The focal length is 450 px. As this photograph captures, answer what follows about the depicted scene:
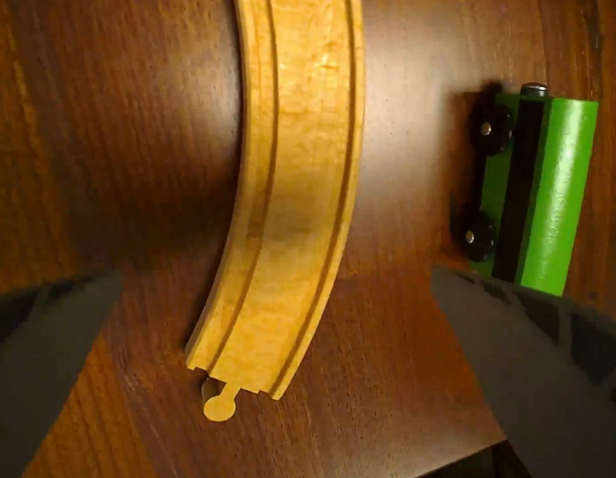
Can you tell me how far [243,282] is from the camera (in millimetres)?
158

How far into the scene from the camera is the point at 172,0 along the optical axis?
128 millimetres

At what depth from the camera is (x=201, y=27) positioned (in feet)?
0.438

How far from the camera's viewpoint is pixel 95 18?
12.4 centimetres

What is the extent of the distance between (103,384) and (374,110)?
0.469 ft

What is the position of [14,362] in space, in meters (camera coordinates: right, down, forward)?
(-0.050, 0.023, 0.074)

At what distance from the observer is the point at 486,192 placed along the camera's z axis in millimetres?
173

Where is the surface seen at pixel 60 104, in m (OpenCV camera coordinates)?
(-0.078, -0.041, 0.130)

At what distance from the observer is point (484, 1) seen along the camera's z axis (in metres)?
0.156

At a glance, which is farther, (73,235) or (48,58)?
(73,235)

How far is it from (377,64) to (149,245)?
0.103 meters

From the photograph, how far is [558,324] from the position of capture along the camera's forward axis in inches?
3.16

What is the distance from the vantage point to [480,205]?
0.610 ft

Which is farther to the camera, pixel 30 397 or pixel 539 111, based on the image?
pixel 539 111

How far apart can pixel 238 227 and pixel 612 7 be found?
0.185m

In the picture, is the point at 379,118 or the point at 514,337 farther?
the point at 379,118

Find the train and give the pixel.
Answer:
[532, 187]

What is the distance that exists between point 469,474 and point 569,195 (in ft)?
4.746
